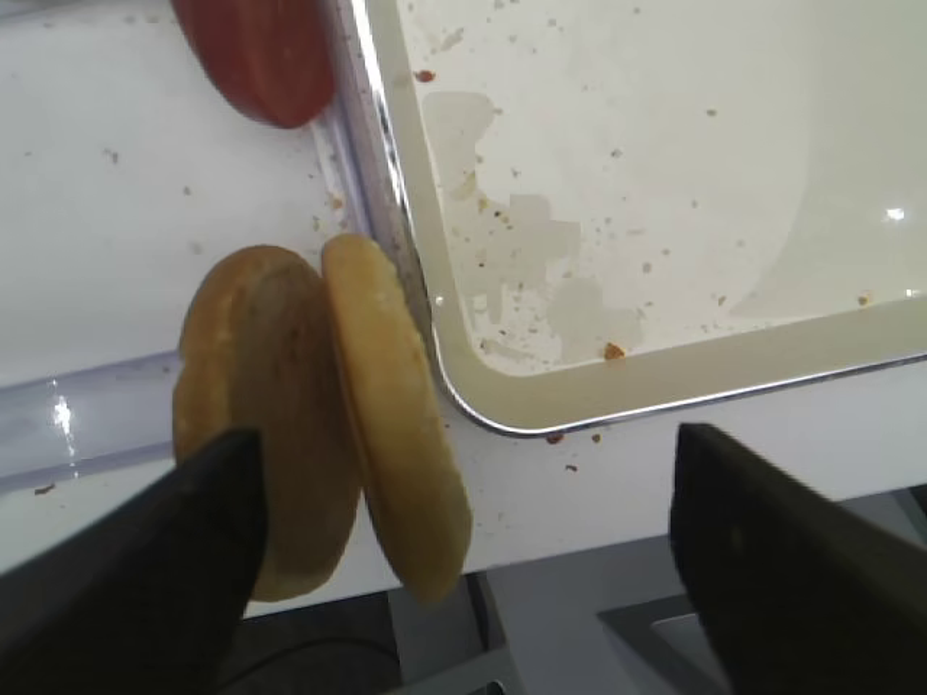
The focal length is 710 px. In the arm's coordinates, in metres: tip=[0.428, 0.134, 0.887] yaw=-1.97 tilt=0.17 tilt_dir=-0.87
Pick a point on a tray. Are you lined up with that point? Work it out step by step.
Tray: pixel (677, 181)
Going straight down, the gripper lands at: (461, 432)
Error right in the image ≈ 0.075 m
Error up in the image ≈ 0.044 m
Image right, in the arm's axes = (cos(yaw), sin(yaw)) = (cos(-1.97), sin(-1.97)) = (-0.389, -0.921)
Image up, in the arm's axes = (-sin(yaw), cos(yaw)) = (0.921, -0.389)
Move = error right · image right + error up · image up = 0.075 · (-0.389, -0.921) + 0.044 · (0.921, -0.389) = (0.011, -0.086) m
Target = tip + move = (0.428, 0.134) + (0.011, -0.086) = (0.439, 0.048) m
Length of the move = √(0.011² + (-0.086)²) = 0.087 m
Lined up (within 0.02 m)? 0.087 ≥ 0.02, so no
